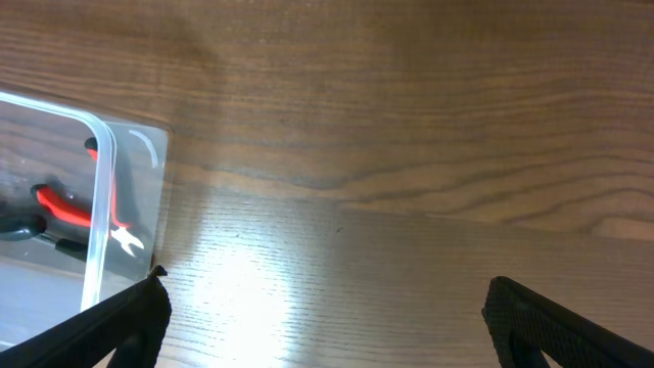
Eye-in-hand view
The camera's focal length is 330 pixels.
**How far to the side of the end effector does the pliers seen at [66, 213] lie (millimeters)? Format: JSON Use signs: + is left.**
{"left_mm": 235}

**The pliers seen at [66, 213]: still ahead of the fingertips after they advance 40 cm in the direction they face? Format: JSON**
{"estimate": false}

